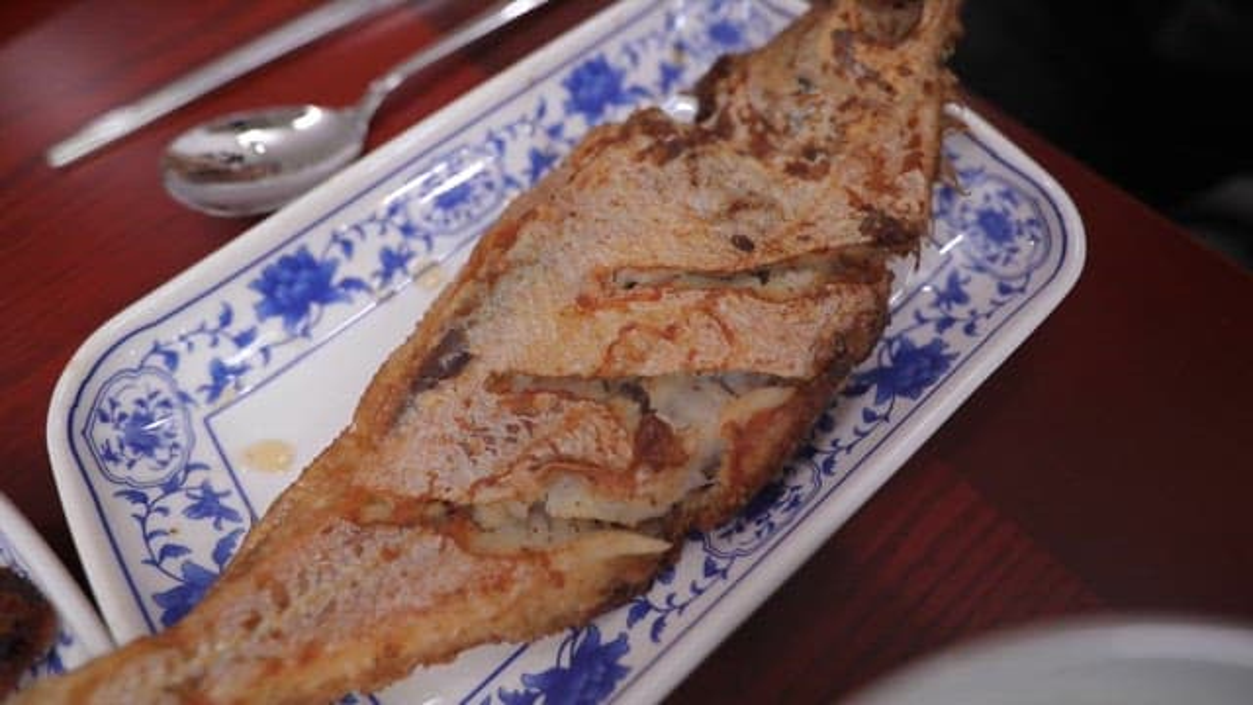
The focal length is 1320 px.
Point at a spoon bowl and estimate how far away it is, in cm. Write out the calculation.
Pixel: (261, 157)
Endpoints: (165, 183), (365, 130)
Span in the image = √((365 − 165)² + (183 − 130)²) = 207 px
Real span ≈ 6.0 cm
Depth = focal length × real span / span in the image = 1320 × 6.0 / 207 = 38.3 cm
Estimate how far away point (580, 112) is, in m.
0.40
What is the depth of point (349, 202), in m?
0.36
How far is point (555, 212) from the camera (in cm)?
33.4
